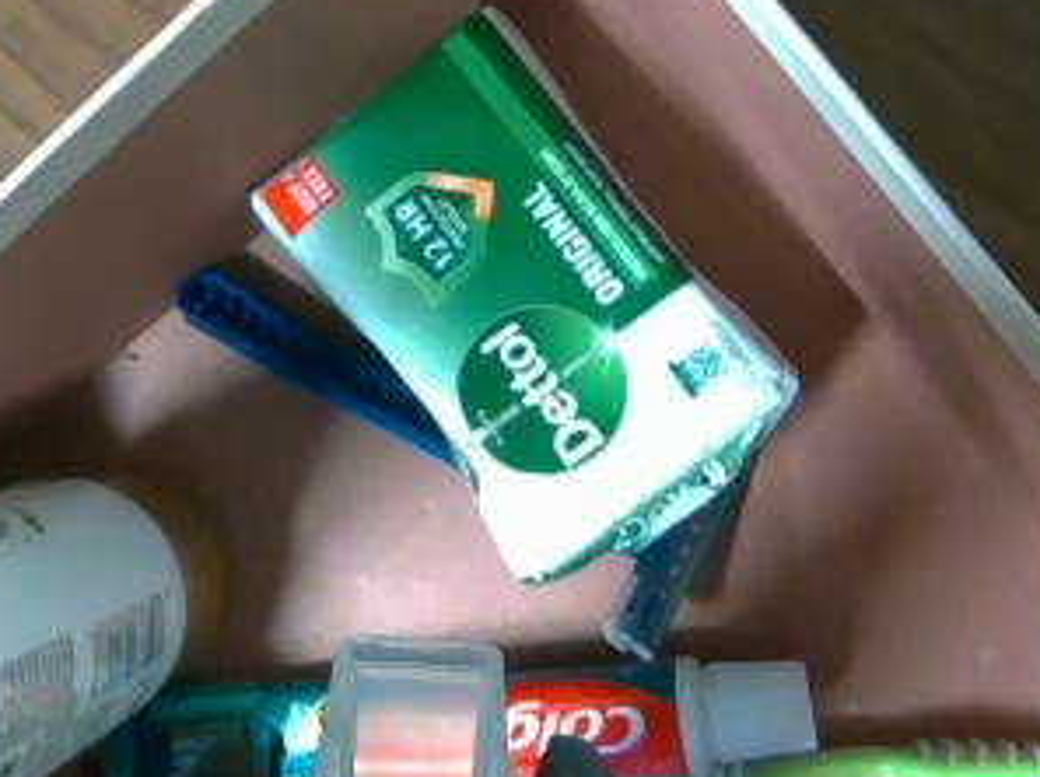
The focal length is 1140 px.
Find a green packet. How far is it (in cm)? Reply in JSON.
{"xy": [456, 218], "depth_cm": 18.7}
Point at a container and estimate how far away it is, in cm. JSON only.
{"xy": [978, 561], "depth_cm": 20.8}
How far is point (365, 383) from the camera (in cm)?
22.8
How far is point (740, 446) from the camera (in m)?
0.19
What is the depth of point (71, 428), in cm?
24.8
